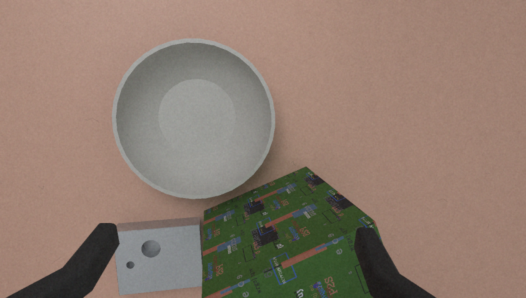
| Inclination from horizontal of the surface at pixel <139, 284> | 0° |
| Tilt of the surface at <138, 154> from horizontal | 64° |
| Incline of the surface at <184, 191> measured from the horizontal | 74° |
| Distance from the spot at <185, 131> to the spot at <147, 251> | 11.2 cm |
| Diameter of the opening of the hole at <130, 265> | 0.7 cm |
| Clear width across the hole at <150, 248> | 1.6 cm |
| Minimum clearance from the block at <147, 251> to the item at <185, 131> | 3.4 cm |
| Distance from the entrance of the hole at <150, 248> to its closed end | 1.1 cm |
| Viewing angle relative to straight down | 13° |
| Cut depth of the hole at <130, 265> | 0.8 cm |
